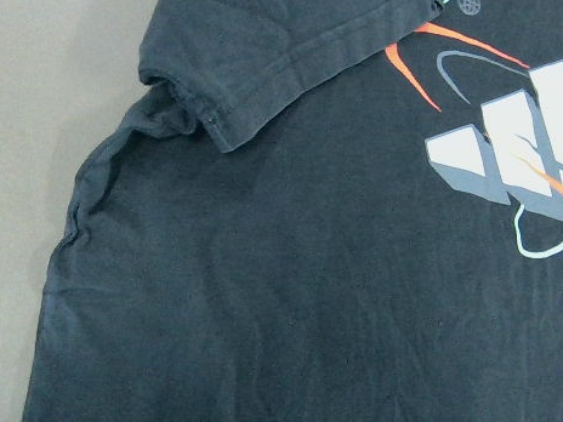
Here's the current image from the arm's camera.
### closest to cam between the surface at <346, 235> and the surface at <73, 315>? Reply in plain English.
It looks like the surface at <73, 315> is nearer.

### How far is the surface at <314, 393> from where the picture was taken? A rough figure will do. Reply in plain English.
That's 28 cm.

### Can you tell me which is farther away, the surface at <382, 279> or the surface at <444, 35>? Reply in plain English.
Looks like the surface at <444, 35>.

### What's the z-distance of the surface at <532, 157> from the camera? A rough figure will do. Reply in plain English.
36 cm, roughly.

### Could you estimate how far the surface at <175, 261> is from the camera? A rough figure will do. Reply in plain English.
Estimated at 27 cm.

